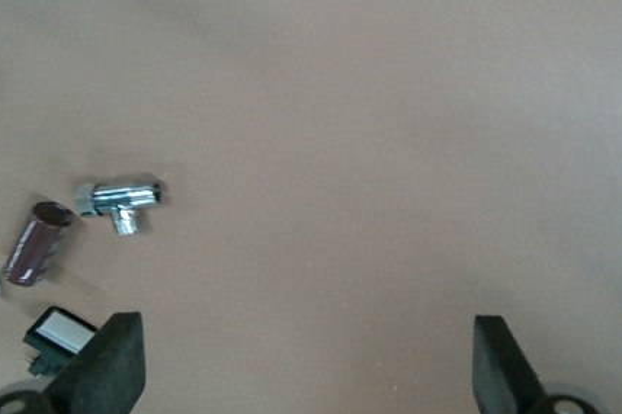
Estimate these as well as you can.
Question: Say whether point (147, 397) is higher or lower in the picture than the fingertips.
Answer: Lower.

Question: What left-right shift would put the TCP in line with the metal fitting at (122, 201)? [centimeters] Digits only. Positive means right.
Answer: -15.0

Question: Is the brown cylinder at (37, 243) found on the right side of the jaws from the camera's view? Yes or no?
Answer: No.

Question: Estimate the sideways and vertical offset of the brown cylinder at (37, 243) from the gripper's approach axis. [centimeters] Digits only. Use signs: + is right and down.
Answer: (-21.7, 4.1)

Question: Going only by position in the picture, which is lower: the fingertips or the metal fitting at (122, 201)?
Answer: The fingertips.

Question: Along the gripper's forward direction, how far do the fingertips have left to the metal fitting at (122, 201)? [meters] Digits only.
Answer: 0.244

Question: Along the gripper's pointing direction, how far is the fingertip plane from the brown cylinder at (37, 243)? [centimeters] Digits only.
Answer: 24.8

